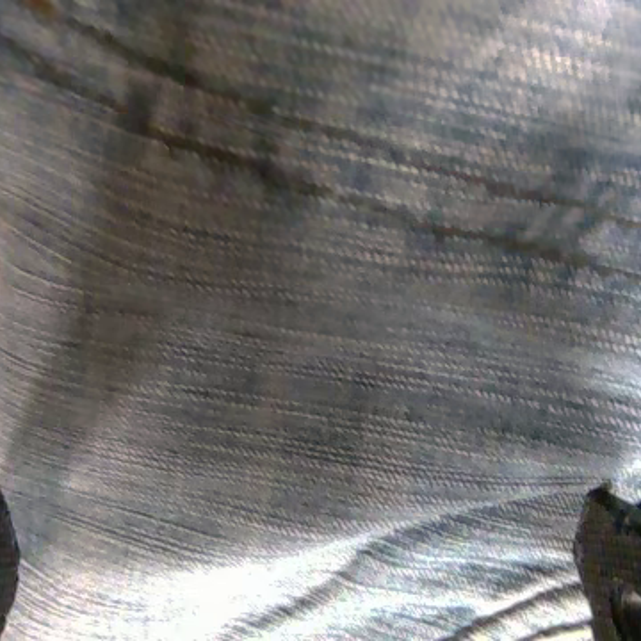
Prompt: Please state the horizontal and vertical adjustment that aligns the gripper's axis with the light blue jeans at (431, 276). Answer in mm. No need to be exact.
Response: 27 mm to the right / 29 mm up

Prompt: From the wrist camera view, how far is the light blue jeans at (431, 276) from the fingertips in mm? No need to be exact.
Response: approximately 55 mm

